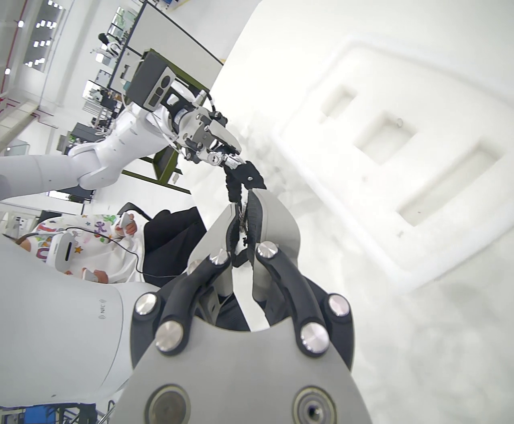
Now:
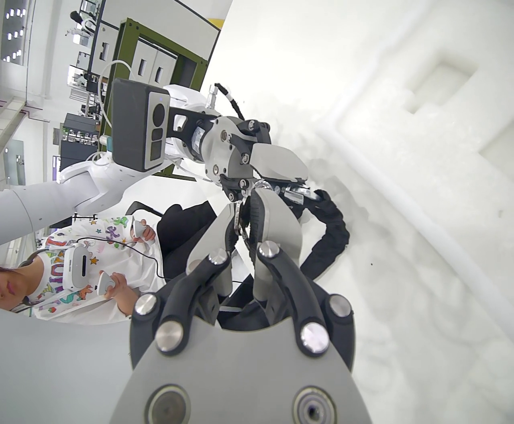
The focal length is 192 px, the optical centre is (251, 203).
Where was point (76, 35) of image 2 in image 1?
[99, 55]
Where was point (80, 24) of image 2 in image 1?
[106, 45]
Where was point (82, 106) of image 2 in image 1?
[93, 118]
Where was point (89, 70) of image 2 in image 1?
[108, 86]
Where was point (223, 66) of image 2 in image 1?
[219, 94]
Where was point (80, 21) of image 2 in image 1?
[106, 43]
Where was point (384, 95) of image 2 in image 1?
[309, 114]
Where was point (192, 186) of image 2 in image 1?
[184, 197]
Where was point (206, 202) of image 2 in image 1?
[194, 208]
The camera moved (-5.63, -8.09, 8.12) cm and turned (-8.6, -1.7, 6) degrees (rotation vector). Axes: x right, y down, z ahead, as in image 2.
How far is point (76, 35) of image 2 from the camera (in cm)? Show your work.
In image 1: (99, 55)
Lens distortion: too large to triangulate
Depth by eye ≈ 376.6 cm
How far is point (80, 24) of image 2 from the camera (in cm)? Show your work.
In image 1: (106, 45)
Lens distortion: too large to triangulate
Depth by eye ≈ 341.2 cm
